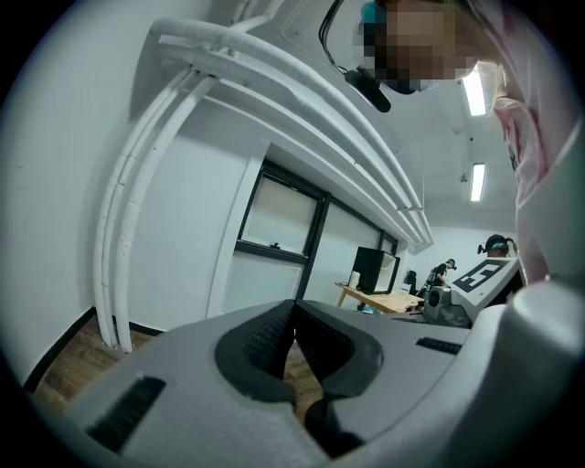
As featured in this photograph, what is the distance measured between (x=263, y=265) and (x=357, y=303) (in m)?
2.093

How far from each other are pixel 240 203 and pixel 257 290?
91.7 cm

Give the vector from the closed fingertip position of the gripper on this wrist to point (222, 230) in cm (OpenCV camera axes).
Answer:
(-48.3, -6.6, 79.2)

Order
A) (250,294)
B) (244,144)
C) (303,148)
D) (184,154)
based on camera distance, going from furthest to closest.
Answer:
(250,294), (303,148), (244,144), (184,154)

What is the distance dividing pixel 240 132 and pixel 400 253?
369.8cm

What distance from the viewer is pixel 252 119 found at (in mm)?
917

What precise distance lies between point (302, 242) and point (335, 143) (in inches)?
43.13

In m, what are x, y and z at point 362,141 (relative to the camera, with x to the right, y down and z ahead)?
(0.622, -0.801, 1.002)

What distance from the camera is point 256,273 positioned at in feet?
4.429

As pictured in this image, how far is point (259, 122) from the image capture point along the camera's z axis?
0.944m

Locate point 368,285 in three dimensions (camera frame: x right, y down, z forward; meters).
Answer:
(0.824, 0.565, 1.306)

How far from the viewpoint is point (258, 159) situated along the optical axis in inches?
38.44

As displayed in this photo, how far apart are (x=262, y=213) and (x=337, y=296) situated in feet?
5.530

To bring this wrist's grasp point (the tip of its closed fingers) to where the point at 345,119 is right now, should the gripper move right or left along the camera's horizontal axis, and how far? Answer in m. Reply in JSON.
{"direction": "right", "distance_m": 0.381}

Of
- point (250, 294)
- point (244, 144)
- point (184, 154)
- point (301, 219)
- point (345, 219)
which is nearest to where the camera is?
point (184, 154)

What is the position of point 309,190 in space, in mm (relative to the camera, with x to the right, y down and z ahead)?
(208, -482, 1537)

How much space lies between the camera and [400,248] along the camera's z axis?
2.752m

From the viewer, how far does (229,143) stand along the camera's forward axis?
2.825 feet

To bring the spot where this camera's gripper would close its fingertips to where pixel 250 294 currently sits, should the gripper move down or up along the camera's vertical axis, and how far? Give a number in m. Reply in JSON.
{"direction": "down", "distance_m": 0.594}

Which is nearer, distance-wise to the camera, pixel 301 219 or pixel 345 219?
pixel 301 219

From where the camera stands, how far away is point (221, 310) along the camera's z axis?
47.26 inches

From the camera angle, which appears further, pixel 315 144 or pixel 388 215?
pixel 388 215

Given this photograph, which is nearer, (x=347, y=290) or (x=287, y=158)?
(x=287, y=158)

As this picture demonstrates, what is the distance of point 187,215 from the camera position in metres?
0.779

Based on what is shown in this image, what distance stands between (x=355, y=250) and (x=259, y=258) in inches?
60.53

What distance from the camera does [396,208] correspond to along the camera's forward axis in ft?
5.984

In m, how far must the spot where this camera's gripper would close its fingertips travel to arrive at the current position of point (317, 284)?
1.787
